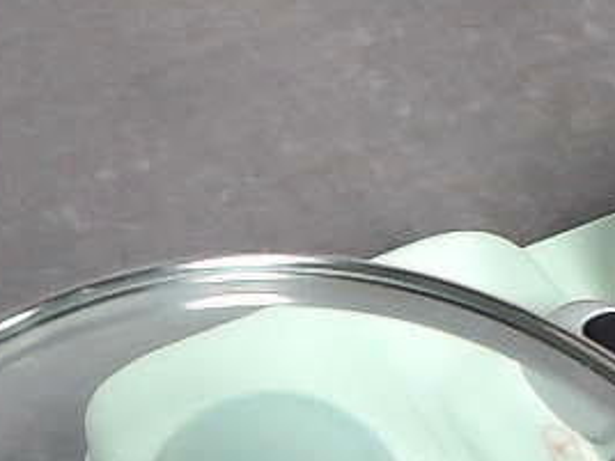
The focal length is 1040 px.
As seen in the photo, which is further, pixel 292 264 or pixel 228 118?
pixel 228 118

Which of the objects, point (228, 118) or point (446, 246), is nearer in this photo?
point (446, 246)

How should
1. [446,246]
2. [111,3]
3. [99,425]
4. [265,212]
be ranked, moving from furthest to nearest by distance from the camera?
[111,3]
[265,212]
[446,246]
[99,425]

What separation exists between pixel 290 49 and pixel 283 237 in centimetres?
13.8

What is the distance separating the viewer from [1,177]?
0.507 m

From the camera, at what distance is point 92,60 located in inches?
22.35

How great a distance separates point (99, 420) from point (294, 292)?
0.042 m

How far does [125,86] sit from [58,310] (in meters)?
0.384

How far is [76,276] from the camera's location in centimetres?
46.6

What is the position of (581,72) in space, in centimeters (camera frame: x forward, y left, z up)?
(56.3, -14.5, 8.4)

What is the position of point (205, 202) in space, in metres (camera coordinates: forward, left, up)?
(0.497, 0.049, 0.013)

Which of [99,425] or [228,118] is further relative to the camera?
[228,118]

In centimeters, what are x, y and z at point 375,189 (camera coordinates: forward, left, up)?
(50.4, -3.3, 2.0)

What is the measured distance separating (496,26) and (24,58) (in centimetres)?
26.2

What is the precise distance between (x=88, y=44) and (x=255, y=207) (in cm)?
15.6

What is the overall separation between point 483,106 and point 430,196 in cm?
7.2

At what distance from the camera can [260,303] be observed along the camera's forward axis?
191 mm

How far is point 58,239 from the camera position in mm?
481

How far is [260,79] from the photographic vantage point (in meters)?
0.558

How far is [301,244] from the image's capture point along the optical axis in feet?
1.573

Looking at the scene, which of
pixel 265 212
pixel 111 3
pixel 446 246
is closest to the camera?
pixel 446 246

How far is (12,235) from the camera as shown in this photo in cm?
48.2

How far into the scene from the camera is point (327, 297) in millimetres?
193
